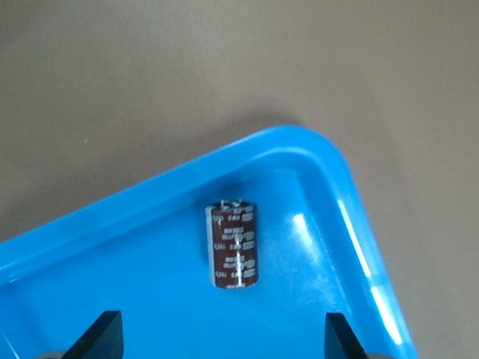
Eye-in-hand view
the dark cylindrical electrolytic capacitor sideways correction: right by 0.3 cm
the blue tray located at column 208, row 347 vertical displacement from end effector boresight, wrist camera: down by 4.2 cm
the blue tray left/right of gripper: left
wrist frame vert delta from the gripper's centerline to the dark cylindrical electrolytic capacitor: up by 5.0 cm
